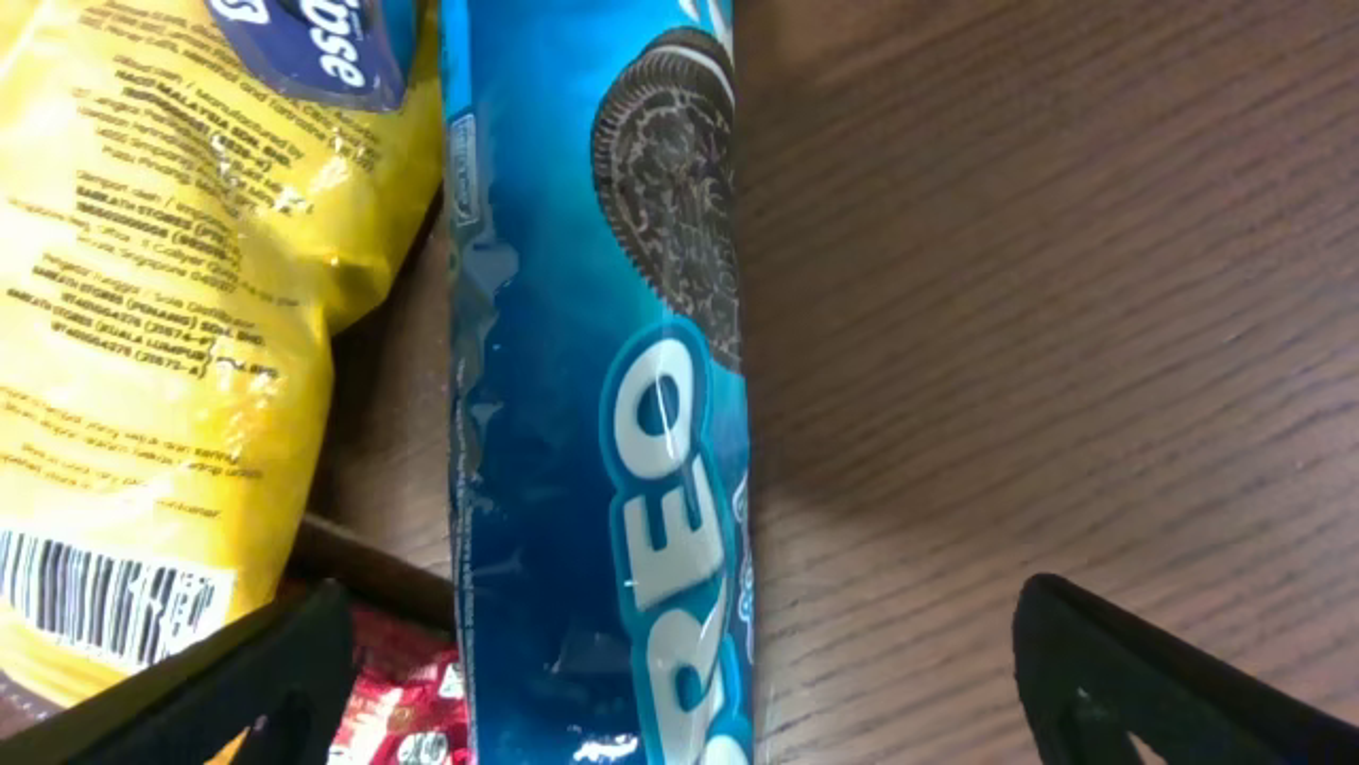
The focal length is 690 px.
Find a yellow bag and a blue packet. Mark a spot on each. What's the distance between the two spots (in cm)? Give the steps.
Yellow bag: pixel (215, 202), depth ≈ 9.5 cm
Blue packet: pixel (601, 432), depth ≈ 8.4 cm
Difference across the image ≈ 6.3 cm
Depth difference = 9.5 − 8.4 = 1.1 cm
Straight-line distance = √(difference across the image² + depth difference²) = √(6.3² + 1.1²) = 6.4 cm
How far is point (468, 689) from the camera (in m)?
0.09
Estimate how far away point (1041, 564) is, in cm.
12.2
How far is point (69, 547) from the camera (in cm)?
9.3
